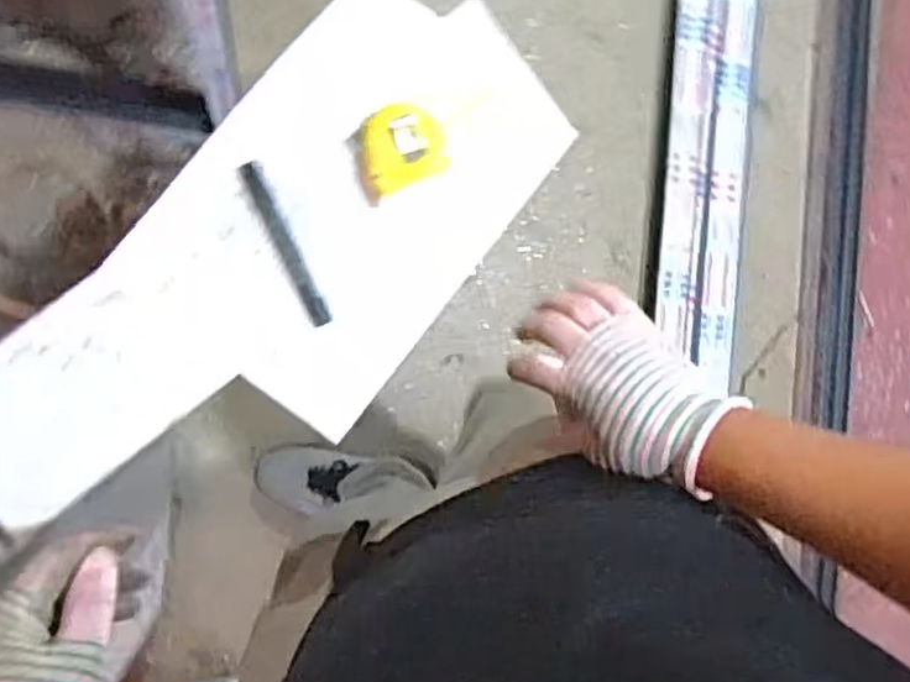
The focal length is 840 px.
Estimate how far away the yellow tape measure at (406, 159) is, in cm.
60.0
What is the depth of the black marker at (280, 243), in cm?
59.9
